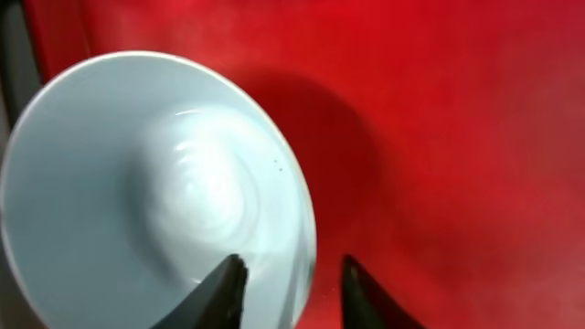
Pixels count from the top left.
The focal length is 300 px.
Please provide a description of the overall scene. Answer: A white bowl, seen from above, occupies the left side of the view against a bright red surface. Two dark gripper fingers enter from the bottom edge, on either side of the bowl's rim. The image is somewhat blurred, and a dark strip is visible along the left edge.
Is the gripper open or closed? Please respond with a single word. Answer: Open
Compute the norm of the vector from the spot at <259, 179> to the spot at <457, 110>. Give it in inches. Roughly is fine. Answer: Best guess: 4 in.
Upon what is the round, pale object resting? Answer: It is resting on a red surface.
The small bowl at <156, 183> further away than the spot at <224, 315>? Reply YES or NO. Answer: YES.
2.2 in — is the spot at <330, 132> closer than that to the camera? Reply YES or NO. Answer: NO.
What distance separates the spot at <457, 110> from the camera? Give it in inches. Roughly is fine. Answer: The camera is 5 in from the spot at <457, 110>.
